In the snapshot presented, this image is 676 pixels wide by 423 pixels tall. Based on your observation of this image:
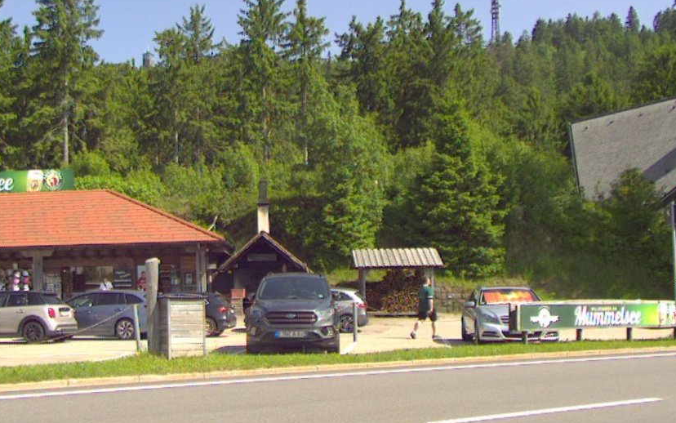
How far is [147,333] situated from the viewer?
11669 mm

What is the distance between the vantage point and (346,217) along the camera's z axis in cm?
3914

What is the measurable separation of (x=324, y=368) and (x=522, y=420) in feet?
13.3

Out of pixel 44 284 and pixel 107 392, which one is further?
pixel 44 284

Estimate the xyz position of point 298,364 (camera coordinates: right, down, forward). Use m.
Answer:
(-0.60, 2.19, 11.93)

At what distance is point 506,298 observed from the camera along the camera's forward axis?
669 inches

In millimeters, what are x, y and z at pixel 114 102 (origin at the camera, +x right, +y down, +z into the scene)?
(-20336, -9628, 71648)

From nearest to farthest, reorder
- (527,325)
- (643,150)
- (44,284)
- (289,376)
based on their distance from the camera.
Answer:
(289,376), (527,325), (44,284), (643,150)

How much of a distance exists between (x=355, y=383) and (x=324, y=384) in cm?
40

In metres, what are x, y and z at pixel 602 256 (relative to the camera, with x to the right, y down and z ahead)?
(12.08, 2.08, 40.47)

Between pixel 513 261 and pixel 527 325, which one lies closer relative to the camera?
pixel 527 325

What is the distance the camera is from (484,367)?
1268cm

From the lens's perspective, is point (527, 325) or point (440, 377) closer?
point (440, 377)

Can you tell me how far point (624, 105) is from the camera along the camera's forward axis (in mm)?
74818

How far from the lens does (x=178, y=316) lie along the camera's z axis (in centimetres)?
1173

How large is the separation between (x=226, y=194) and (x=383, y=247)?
12.7 meters

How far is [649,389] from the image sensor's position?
10943 millimetres

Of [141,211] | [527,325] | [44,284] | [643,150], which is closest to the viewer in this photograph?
[527,325]

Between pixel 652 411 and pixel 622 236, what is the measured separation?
3367 cm

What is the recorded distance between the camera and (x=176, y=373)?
10494mm

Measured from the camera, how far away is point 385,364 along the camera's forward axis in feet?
40.9

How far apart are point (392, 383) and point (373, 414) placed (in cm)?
217

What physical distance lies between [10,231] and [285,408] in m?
28.0
